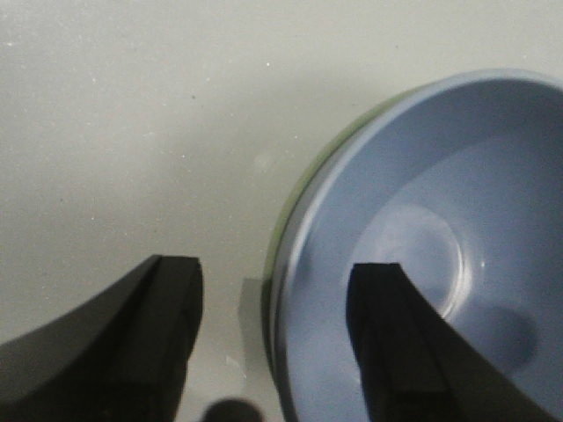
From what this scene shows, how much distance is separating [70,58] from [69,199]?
0.053m

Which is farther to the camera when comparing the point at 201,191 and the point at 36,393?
the point at 201,191

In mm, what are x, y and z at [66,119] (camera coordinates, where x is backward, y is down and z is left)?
(-164, -27, 81)

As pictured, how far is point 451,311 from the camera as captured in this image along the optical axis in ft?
0.588

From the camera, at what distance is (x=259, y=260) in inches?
7.12

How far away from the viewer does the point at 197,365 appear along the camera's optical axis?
18.0cm

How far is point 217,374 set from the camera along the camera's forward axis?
18.2 centimetres

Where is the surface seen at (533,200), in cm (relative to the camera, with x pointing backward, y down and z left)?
(-16.1, 0.3, -9.3)

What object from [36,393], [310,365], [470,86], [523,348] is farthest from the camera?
[523,348]

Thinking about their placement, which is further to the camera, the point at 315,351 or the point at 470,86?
the point at 315,351

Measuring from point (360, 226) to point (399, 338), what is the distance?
0.269ft

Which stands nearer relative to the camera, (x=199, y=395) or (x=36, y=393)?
(x=36, y=393)

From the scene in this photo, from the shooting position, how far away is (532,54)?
0.193 metres

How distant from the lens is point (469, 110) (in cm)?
13.4

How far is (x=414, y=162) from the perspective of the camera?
157 millimetres

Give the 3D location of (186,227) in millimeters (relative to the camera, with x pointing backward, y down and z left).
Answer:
(-174, 15, 39)

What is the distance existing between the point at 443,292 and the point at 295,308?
0.073 m

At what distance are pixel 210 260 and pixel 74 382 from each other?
11.1cm

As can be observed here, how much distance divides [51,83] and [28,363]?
0.409 feet

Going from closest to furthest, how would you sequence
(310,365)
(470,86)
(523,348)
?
(470,86) → (310,365) → (523,348)

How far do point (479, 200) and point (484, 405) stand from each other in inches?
4.57

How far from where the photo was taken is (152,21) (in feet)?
0.544

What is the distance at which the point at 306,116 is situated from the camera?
17.8 cm
